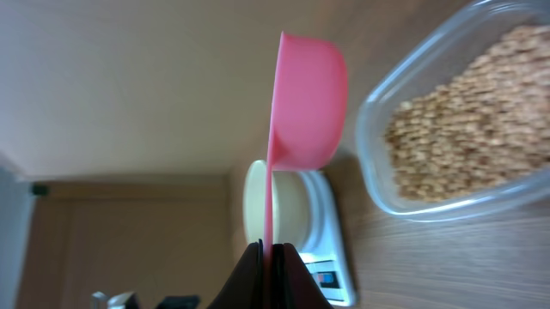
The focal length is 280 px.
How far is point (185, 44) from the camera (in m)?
0.551
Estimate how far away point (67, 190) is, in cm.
110.5
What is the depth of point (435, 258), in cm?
26.5
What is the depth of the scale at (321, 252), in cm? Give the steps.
Actual size ≈ 5.8 cm
Edge pixels: (305, 243), (341, 235)
Size in the image = sqrt((341 - 305)^2 + (243 - 235)^2) = 37 px
Distance from the camera = focal length * actual size / size in the image = 280 * 5.8 / 37 = 43.9 cm
